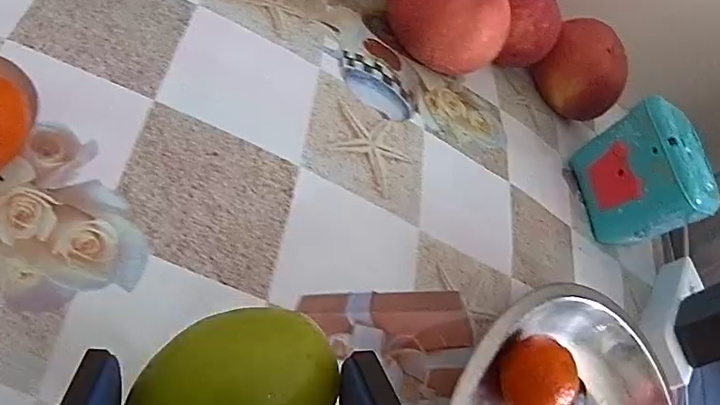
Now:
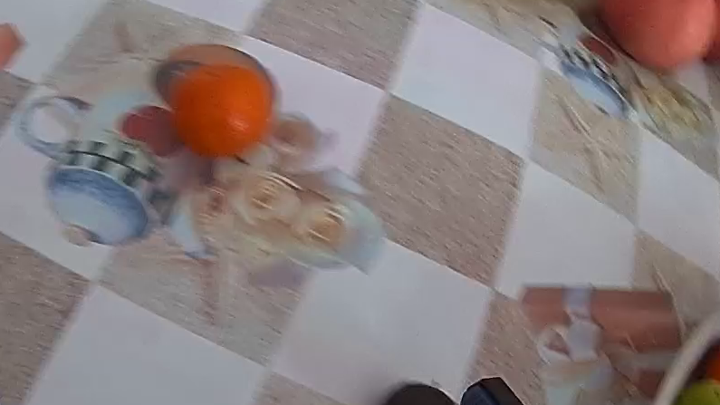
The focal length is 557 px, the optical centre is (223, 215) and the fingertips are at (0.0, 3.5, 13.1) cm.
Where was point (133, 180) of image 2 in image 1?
out of view
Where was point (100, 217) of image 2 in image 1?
out of view
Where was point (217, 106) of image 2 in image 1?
out of view
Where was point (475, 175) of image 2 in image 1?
[245, 184]
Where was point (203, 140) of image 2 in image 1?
out of view
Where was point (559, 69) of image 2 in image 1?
[339, 73]
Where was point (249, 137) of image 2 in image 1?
[5, 151]
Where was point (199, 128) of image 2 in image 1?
out of view
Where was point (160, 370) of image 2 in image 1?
out of view
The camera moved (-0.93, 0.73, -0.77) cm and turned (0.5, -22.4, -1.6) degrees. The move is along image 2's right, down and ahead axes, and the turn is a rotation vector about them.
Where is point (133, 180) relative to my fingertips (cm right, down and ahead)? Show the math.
In image 1: out of view, so can't triangulate
Depth ~ 20.6 cm
Right of the camera = (x - centre x) * depth / focal length = (133 - 223) * 20.6 / 557 = -3.3 cm
Down from the camera = (y - centre y) * depth / focal length = (180 - 215) * 20.6 / 557 = -1.3 cm
Offset = (right, down, depth) - fingertips = (-3.3, -1.3, 20.6) - (0.0, 3.5, 13.1) = (-3.3, -4.8, 7.5) cm
Between the fingers? no
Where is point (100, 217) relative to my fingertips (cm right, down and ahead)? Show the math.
In image 1: out of view, so can't triangulate
Depth ~ 19.9 cm
Right of the camera = (x - centre x) * depth / focal length = (100 - 223) * 19.9 / 557 = -4.4 cm
Down from the camera = (y - centre y) * depth / focal length = (217 - 215) * 19.9 / 557 = 0.1 cm
Offset = (right, down, depth) - fingertips = (-4.4, 0.1, 19.9) - (0.0, 3.5, 13.1) = (-4.4, -3.4, 6.8) cm
Between the fingers? no
